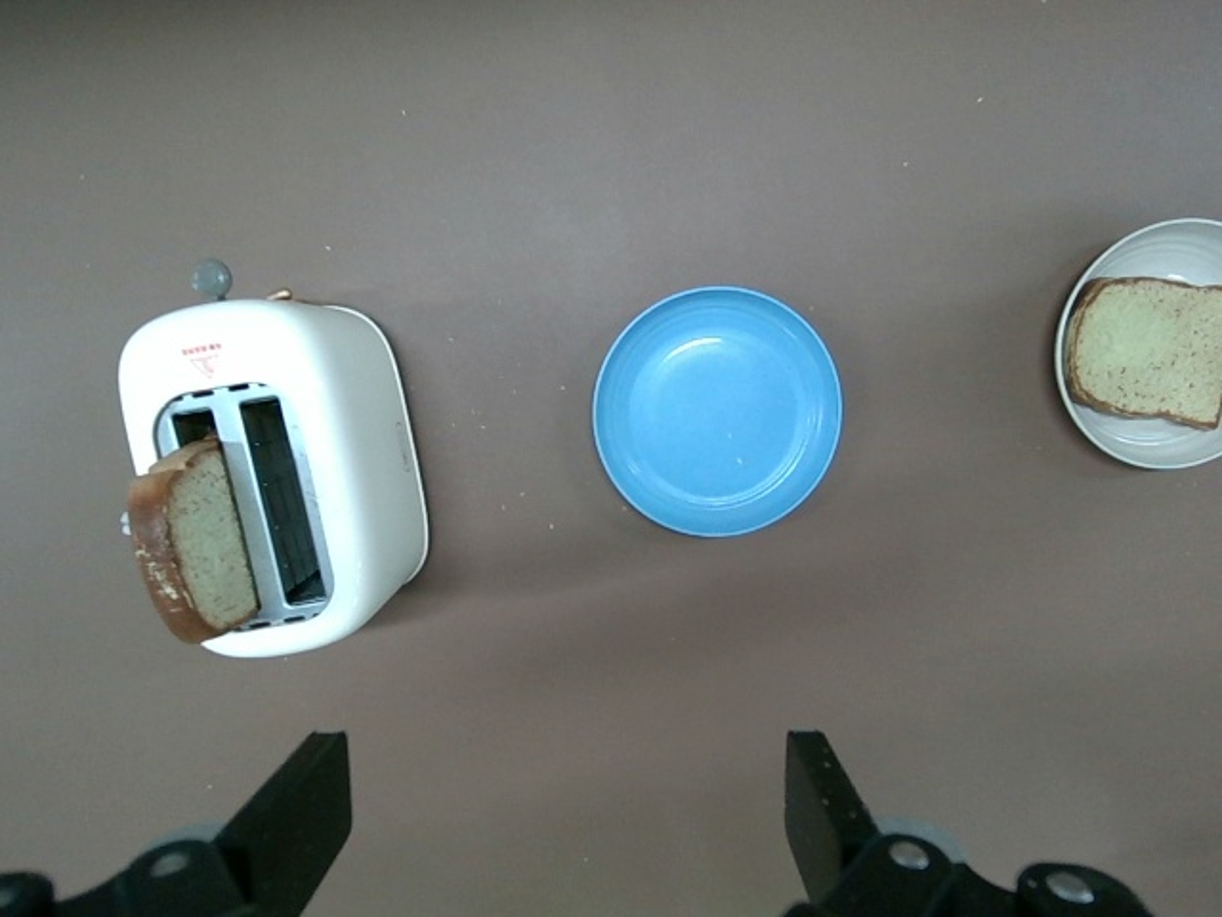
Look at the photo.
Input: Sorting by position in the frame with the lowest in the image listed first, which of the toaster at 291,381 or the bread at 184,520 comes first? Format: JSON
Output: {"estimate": "the bread"}
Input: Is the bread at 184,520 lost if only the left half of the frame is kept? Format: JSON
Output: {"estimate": "no"}
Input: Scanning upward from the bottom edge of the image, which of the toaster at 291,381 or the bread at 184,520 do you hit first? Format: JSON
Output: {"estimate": "the bread"}
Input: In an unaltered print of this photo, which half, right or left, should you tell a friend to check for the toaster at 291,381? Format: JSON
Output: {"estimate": "left"}
